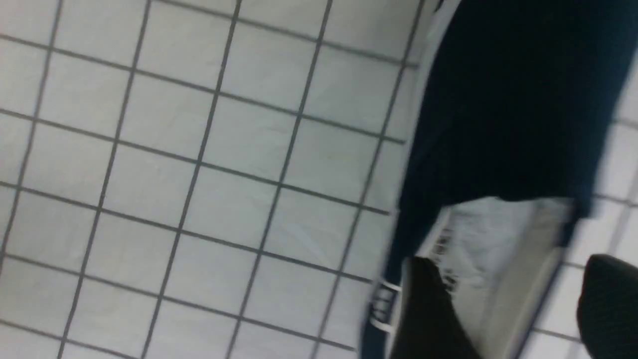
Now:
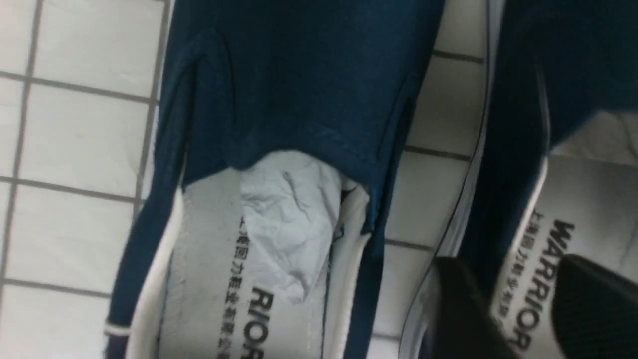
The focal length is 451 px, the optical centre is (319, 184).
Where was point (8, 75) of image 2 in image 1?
[285, 111]
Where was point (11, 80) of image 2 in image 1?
[287, 114]
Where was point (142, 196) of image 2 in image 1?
[365, 204]
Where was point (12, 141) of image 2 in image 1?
[281, 156]
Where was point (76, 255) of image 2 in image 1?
[314, 240]
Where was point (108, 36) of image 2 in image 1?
[358, 92]
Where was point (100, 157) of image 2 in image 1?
[340, 174]
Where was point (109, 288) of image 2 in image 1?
[333, 266]
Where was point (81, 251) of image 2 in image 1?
[318, 237]
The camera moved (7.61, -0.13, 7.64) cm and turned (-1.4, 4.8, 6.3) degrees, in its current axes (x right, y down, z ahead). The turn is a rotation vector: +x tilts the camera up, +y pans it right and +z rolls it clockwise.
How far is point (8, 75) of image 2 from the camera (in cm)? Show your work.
In image 1: (285, 111)
Lens distortion: small
Corrected for the turn = (285, 111) rotated by (1.4, -4.8, -6.3) degrees = (238, 105)
Parallax in x = 238 - 8 = 230 px
Pixels from centre = 238 - 319 = -81 px
Depth = (focal length · move right - pixels from centre · move ahead) / parallax = (451 · 7.61 - (-81) · 7.64) / 230 = (3432.11 - (-618.84)) / 230 = 4050.95 / 230 = 17.6 cm
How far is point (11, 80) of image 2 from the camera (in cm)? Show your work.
In image 1: (287, 114)
Lens distortion: small
Corrected for the turn = (287, 114) rotated by (1.4, -4.8, -6.3) degrees = (240, 108)
Parallax in x = 240 - 11 = 229 px
Pixels from centre = 240 - 319 = -79 px
Depth = (focal length · move right - pixels from centre · move ahead) / parallax = (451 · 7.61 - (-79) · 7.64) / 229 = (3432.11 - (-603.56)) / 229 = 4035.67 / 229 = 17.6 cm
